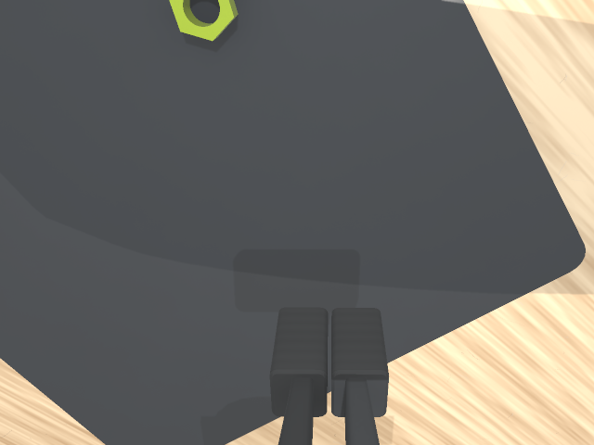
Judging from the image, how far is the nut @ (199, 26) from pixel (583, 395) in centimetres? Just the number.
33.9
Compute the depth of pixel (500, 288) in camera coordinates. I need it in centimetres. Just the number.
31.6
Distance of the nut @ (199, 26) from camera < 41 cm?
Yes
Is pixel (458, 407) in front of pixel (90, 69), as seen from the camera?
No
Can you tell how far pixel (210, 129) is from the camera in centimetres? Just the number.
27.9
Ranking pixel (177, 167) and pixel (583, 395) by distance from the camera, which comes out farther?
pixel (583, 395)
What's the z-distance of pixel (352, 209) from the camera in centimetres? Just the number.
29.6
